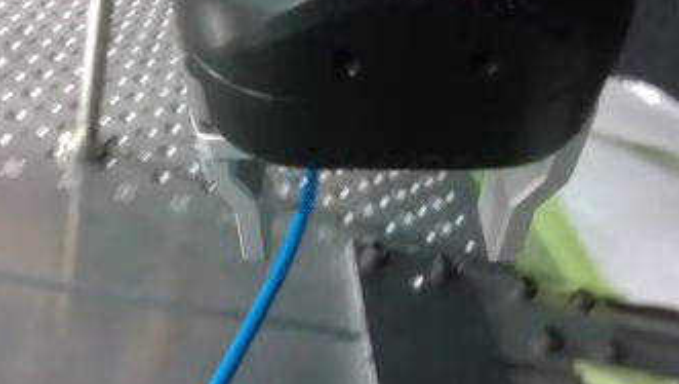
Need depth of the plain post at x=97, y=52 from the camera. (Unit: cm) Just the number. 22.7
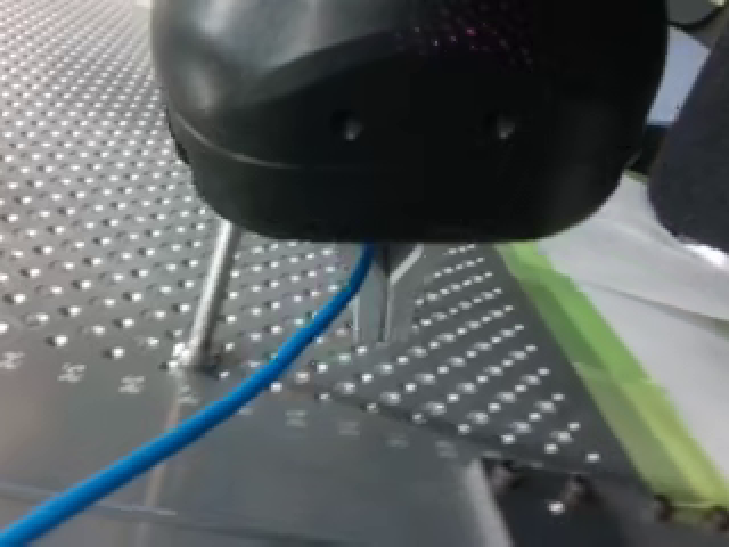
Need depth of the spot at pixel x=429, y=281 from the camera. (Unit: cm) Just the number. 39.9
